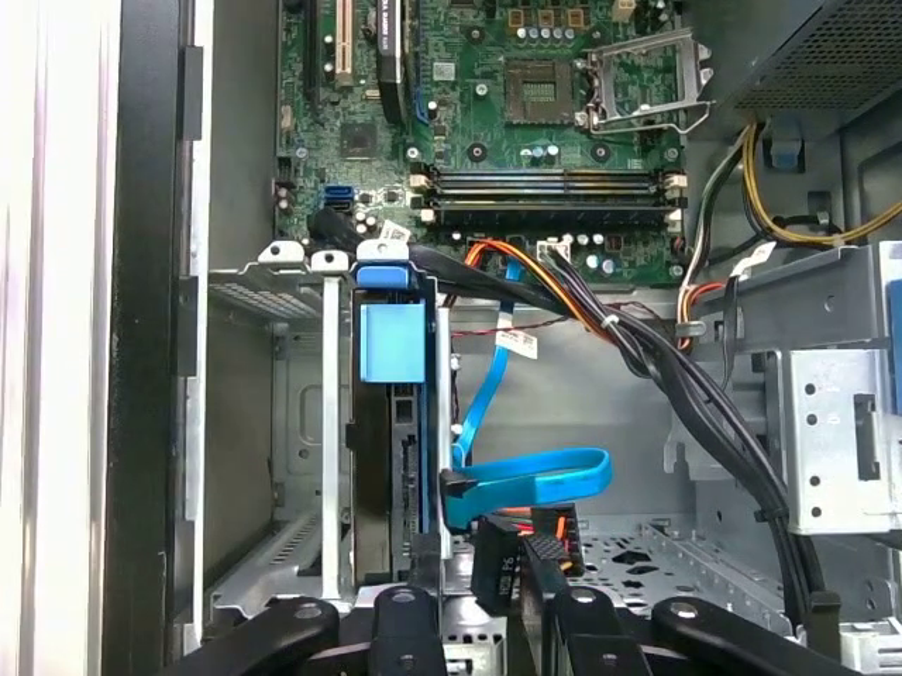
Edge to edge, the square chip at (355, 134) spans 2.2 centimetres.
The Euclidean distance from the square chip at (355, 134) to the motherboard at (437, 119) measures 5.0 centimetres.
